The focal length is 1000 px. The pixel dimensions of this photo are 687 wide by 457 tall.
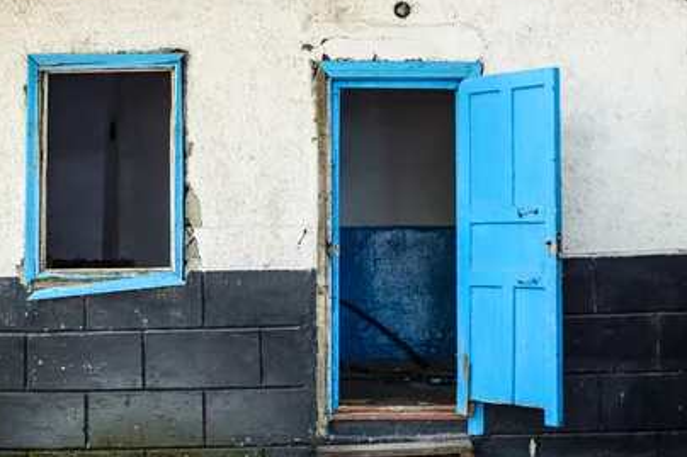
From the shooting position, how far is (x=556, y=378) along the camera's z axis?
517 cm

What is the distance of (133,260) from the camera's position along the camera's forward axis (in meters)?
9.78

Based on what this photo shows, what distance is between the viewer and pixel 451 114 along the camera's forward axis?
29.6 feet

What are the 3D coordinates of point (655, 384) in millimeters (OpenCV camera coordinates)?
(1749, 877, 5579)

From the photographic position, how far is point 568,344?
5.55 metres

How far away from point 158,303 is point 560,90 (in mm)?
2495

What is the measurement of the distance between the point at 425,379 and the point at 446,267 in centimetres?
160

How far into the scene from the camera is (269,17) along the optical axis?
5.63 meters

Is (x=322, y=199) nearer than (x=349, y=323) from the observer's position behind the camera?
Yes

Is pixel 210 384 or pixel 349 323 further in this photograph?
pixel 349 323

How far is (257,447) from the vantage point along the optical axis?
559 cm

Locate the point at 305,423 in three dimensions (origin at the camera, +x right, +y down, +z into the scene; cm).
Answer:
(-21, 109, 559)

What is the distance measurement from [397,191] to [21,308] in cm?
397

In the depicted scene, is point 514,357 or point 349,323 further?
point 349,323

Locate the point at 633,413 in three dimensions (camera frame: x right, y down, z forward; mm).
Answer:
(1627, 1040, 5584)

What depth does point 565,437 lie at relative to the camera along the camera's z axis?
18.3 feet

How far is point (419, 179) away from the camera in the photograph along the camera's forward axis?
8.84 meters

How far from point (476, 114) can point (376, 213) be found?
3.29m

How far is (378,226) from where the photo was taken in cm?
864

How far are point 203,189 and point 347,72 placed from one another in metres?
1.04

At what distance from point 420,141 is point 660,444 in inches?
159
